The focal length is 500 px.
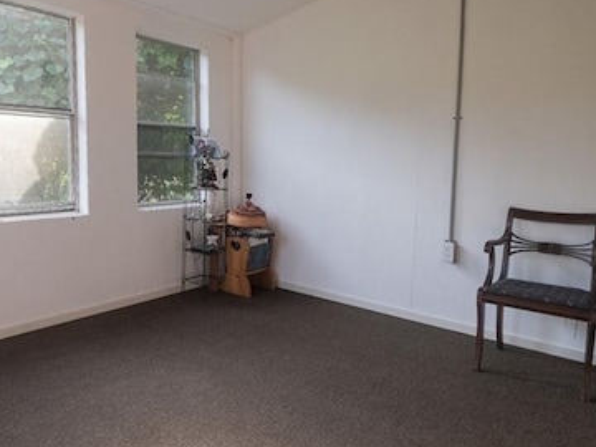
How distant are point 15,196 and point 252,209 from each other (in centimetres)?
200

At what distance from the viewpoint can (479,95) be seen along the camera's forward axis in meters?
3.68

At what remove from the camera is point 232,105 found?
15.7ft

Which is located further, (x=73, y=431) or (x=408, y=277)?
(x=408, y=277)

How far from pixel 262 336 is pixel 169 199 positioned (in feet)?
5.30

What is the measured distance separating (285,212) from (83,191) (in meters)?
1.86

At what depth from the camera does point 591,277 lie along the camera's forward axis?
10.5 ft

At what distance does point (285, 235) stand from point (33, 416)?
110 inches

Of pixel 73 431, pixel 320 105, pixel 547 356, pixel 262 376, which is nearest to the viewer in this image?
pixel 73 431

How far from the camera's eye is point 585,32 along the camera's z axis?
10.9ft

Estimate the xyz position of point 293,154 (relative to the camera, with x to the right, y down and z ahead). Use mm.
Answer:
(-58, -631, 4537)

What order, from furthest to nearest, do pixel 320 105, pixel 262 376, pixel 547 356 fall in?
1. pixel 320 105
2. pixel 547 356
3. pixel 262 376

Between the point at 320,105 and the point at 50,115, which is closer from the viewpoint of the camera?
the point at 50,115

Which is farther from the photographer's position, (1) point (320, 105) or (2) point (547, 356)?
(1) point (320, 105)

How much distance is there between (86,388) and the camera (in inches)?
102

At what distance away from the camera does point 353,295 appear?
4368mm

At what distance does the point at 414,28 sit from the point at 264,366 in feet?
8.85

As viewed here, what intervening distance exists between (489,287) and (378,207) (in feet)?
3.85

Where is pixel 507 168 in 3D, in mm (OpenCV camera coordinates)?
(1403, -390, 3635)

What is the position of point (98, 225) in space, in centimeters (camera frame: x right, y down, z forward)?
(-155, 2, 367)

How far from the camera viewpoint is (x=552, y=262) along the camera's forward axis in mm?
3511

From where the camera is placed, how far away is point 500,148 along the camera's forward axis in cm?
365

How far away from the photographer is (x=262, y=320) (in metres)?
3.88
